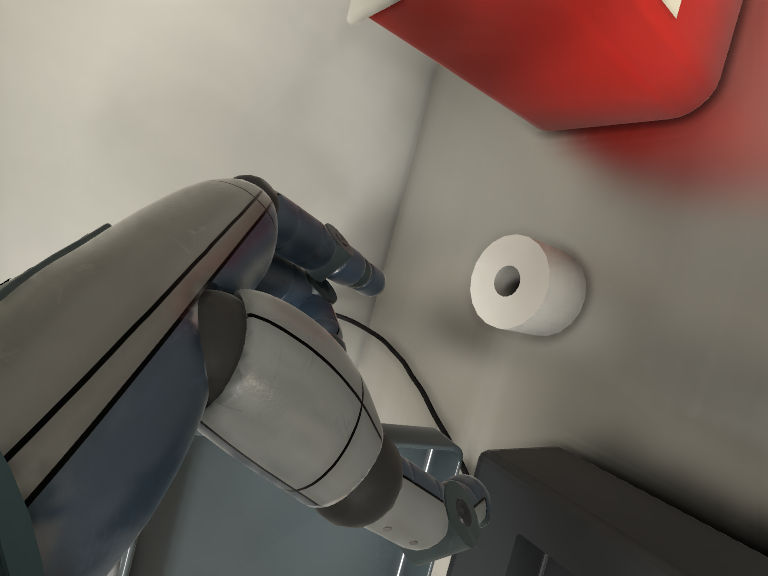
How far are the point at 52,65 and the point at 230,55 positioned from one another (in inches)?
4.50

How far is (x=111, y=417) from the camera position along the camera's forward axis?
5.7 cm

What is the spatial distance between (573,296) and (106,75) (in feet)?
1.095

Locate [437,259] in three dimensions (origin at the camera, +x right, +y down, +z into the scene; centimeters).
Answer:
(4.7, -2.5, 40.1)

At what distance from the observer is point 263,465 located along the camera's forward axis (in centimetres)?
8.7

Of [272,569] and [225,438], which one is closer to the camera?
[225,438]

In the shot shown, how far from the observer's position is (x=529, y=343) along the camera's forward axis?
0.314 meters

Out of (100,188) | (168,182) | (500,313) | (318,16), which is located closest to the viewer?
(500,313)

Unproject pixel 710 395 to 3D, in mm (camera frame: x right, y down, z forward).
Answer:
(161, 53, 227)

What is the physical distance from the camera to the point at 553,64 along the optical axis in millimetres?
235

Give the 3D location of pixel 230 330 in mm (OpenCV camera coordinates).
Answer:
(-27, 7, 80)

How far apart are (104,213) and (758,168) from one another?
39.0cm

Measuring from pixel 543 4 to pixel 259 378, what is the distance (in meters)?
0.194

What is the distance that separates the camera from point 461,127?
407 mm

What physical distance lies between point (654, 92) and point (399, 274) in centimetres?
25.3

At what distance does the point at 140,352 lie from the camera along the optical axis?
64mm

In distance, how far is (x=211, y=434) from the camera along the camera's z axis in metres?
0.083

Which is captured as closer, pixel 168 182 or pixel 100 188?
pixel 100 188

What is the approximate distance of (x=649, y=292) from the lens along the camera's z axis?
0.258 m

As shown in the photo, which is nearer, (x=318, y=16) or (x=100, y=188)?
(x=100, y=188)

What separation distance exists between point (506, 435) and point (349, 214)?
9.25 inches

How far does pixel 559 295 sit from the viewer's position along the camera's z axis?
0.893 ft

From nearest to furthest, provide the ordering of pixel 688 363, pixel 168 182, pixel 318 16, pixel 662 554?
pixel 662 554
pixel 688 363
pixel 168 182
pixel 318 16
